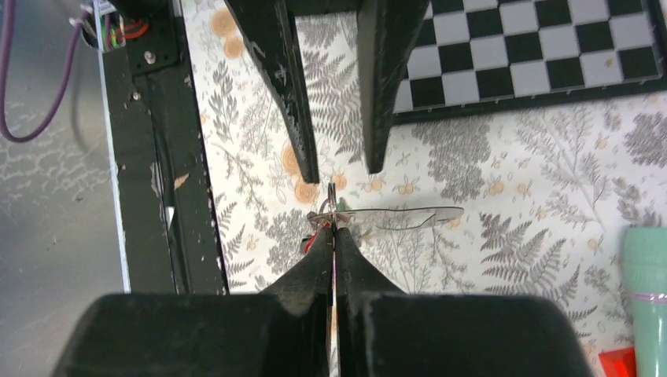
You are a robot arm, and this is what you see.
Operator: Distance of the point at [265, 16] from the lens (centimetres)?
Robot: The point at [265, 16] sits about 10.6 cm away.
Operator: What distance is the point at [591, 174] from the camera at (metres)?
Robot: It's about 0.359 m away.
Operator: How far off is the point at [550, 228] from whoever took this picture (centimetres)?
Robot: It's about 35.8 cm away.
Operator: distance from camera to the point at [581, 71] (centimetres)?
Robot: I'd say 35.5 cm.
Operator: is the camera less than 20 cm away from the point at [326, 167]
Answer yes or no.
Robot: no
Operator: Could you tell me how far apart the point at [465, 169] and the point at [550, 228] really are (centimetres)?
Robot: ~10.7 cm
